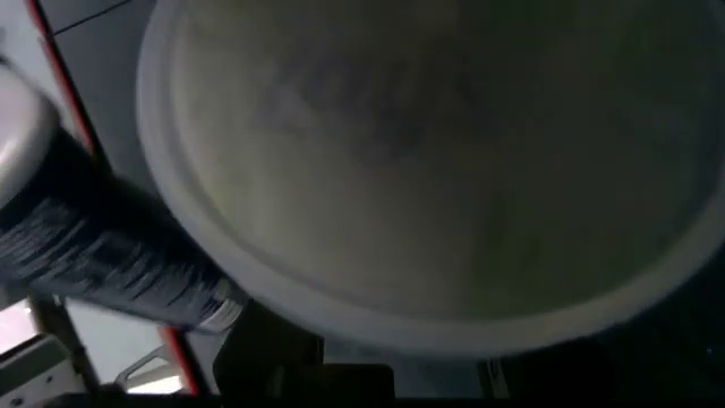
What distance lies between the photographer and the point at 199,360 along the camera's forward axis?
26.4 cm

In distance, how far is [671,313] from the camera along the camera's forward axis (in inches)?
9.38

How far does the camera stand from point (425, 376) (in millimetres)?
236

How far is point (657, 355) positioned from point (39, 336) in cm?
57.9

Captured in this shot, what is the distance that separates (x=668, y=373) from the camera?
235 millimetres

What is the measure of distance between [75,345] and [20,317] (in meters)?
0.063

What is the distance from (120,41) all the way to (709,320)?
0.590 m

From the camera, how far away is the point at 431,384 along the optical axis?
0.776 ft

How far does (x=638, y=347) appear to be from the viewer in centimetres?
24.1

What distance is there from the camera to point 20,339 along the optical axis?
1.328 feet

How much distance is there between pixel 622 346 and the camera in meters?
0.236

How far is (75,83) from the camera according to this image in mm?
401

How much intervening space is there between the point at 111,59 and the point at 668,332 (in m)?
0.568

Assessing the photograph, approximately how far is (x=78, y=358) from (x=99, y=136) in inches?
10.42

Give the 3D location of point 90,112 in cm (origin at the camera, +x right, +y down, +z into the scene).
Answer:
(-28.1, -9.4, 38.0)

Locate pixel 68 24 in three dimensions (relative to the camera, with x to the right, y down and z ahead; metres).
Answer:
(-0.358, -0.219, 0.449)

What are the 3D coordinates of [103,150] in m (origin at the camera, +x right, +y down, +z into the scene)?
(-0.250, -0.052, 0.356)
